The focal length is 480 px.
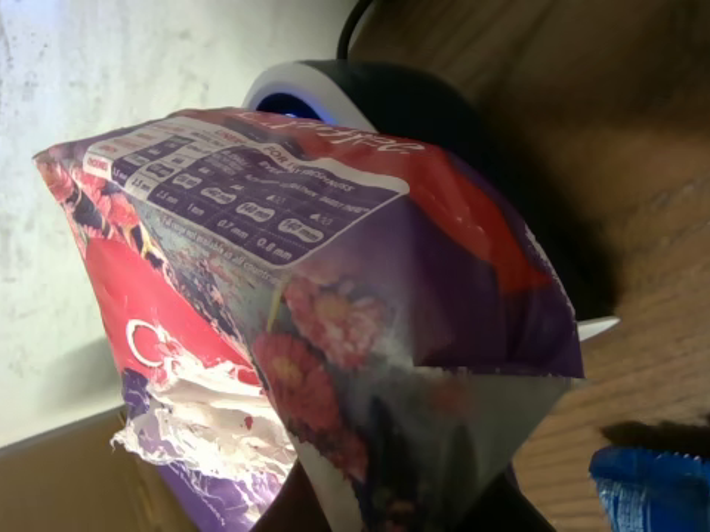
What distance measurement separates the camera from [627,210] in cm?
15.0

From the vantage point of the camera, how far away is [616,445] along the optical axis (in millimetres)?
168

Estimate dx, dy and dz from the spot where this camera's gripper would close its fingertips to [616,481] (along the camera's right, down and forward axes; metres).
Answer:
(0.083, 0.038, 0.061)

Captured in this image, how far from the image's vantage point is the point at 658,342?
15.0 centimetres

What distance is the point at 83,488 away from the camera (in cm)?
78.6

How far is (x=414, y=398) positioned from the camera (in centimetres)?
6.1

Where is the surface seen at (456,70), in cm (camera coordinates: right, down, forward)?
(4.1, -7.9, 19.1)

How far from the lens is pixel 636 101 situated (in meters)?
0.142

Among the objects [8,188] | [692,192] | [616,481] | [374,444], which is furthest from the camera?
[8,188]

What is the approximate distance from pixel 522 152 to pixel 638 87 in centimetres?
4.4

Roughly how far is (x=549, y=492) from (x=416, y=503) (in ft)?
0.541

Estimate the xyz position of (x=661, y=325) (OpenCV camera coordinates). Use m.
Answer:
(0.099, 0.019, 0.149)

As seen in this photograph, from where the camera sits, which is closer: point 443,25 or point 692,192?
point 692,192

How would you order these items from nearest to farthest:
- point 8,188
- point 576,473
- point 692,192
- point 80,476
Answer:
point 692,192, point 576,473, point 8,188, point 80,476

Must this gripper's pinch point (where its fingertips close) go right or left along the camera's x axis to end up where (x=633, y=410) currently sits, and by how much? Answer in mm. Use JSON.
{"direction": "right", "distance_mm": 92}

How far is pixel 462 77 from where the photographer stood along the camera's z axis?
0.190 m

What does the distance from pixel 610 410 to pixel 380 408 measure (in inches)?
5.58

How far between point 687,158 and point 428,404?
0.125m

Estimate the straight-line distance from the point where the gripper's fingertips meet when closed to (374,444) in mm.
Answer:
35

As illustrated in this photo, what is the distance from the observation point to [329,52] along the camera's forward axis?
0.246 meters

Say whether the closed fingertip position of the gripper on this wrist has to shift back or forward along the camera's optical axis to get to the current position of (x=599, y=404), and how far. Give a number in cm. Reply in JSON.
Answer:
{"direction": "forward", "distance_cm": 7.6}

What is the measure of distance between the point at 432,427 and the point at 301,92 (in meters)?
0.100

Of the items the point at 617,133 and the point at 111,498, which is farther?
the point at 111,498

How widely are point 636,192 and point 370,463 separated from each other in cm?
13.2

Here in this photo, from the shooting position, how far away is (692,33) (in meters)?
0.128

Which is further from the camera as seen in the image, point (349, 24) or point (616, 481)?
point (349, 24)

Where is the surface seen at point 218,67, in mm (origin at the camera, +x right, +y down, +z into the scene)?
(-64, -93, 227)
